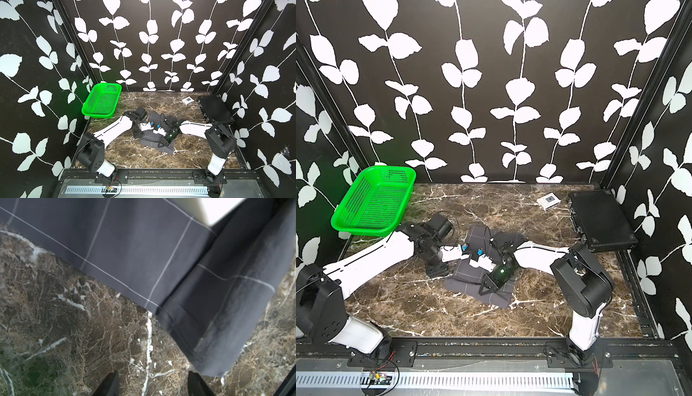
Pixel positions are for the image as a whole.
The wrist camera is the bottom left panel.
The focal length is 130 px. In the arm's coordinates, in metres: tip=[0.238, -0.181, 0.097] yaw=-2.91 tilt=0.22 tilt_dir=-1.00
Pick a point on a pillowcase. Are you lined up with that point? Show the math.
Pillowcase: pixel (133, 251)
Spot straight below the gripper: (160, 327)
Gap right in the image ≈ -0.030 m
Gap up in the image ≈ 0.089 m
Image right, in the arm's axes = (cos(yaw), sin(yaw)) = (cos(-2.91), sin(-2.91)) = (-0.973, -0.230)
Image up, in the arm's axes = (-sin(yaw), cos(yaw)) = (0.230, -0.973)
Move = gap right · image right + gap up · image up = -0.030 · (-0.973, -0.230) + 0.089 · (0.230, -0.973) = (0.050, -0.080) m
Goal = tip + move = (0.238, -0.181) + (0.050, -0.080) = (0.288, -0.261) m
Distance to move = √(0.050² + (-0.080)²) = 0.094 m
Lined up (within 0.02 m)? 0.094 ≥ 0.02, so no
